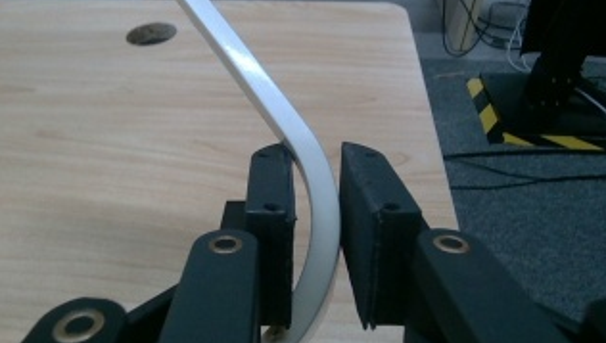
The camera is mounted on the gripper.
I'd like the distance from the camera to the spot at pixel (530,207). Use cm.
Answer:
105.5 cm
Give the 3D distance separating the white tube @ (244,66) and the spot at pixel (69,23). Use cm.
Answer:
39.3 cm
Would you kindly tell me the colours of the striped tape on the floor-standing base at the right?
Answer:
The striped tape is yellow and black.
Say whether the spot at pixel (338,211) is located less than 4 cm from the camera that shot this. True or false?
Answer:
false
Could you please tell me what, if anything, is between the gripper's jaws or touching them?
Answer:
A long, pale, curved strip or tube is between the jaws and appears to be touching them.
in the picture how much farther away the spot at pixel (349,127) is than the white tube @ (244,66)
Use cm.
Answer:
17.7 cm
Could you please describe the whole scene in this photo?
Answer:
A robot gripper with two jaws reaches over a desk with a wood-grain surface, and a long, curved strip runs between the jaws. To the right, beyond the edge of the desk, there is a carpeted floor with cables and a piece of equipment whose base is marked with hazard stripes.
